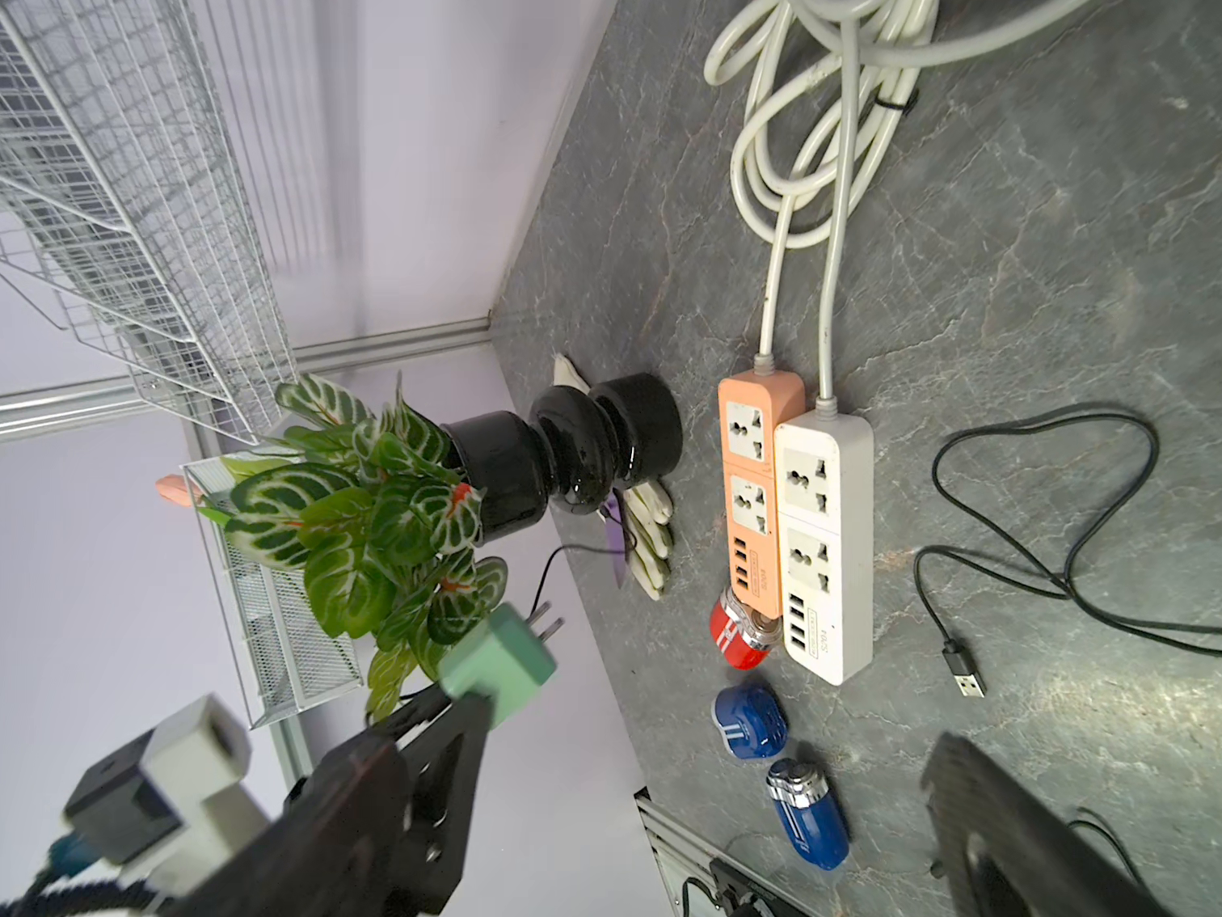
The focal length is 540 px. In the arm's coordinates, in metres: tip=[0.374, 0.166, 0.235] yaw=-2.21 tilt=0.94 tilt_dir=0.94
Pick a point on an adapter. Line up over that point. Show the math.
Adapter: pixel (822, 447)
Spot straight below the gripper: (1131, 440)
Gap right in the picture: about -0.120 m
Gap up in the picture: about -0.041 m
Picture right, in the arm's axes = (cos(yaw), sin(yaw)) = (cos(-2.21), sin(-2.21)) = (-0.597, -0.803)
Picture up, in the arm's axes = (-sin(yaw), cos(yaw)) = (0.803, -0.597)
Move = gap right * picture right + gap up * picture up = -0.120 * (-0.597, -0.803) + (-0.041) * (0.803, -0.597) = (0.039, 0.121) m
Goal = tip + move = (0.374, 0.166) + (0.039, 0.121) = (0.413, 0.287) m
Distance to move = sqrt(0.039^2 + 0.121^2) = 0.127 m
Lined up already (within 0.02 m)? 0.127 >= 0.02, so no
